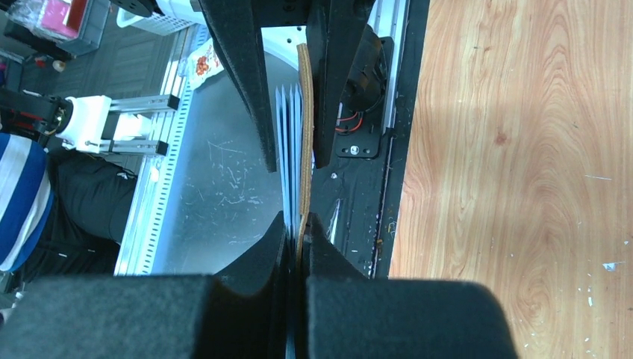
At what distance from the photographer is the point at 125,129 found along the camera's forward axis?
0.82m

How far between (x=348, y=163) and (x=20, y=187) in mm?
851

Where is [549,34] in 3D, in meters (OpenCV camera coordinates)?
(0.299, -0.182, 0.404)

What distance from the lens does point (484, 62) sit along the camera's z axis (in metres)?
0.43

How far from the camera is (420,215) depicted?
0.43 metres

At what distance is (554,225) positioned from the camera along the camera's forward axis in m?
0.36

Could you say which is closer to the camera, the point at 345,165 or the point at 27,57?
the point at 345,165

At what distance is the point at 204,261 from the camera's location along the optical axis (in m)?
0.60

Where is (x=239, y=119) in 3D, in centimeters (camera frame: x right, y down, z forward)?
(-14.7, -11.5, 63.6)

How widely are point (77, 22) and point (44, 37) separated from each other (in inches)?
15.04

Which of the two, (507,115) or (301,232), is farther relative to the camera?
(507,115)

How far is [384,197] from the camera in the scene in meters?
0.46

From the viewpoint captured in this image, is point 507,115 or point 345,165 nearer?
point 507,115

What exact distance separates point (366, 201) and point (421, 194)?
0.08m

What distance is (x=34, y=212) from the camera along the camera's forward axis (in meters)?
0.82

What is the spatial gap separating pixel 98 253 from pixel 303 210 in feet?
3.38

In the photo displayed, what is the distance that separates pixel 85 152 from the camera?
0.88 m

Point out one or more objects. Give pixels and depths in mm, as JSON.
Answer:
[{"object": "small flat plastic credit cards", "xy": [287, 149], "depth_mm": 118}]
